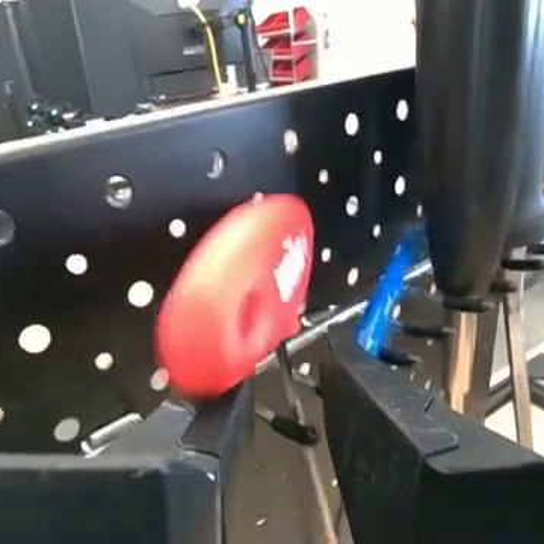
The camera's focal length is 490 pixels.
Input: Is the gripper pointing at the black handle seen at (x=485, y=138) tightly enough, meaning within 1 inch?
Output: no
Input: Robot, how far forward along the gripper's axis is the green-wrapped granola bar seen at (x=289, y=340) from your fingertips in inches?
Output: not in view
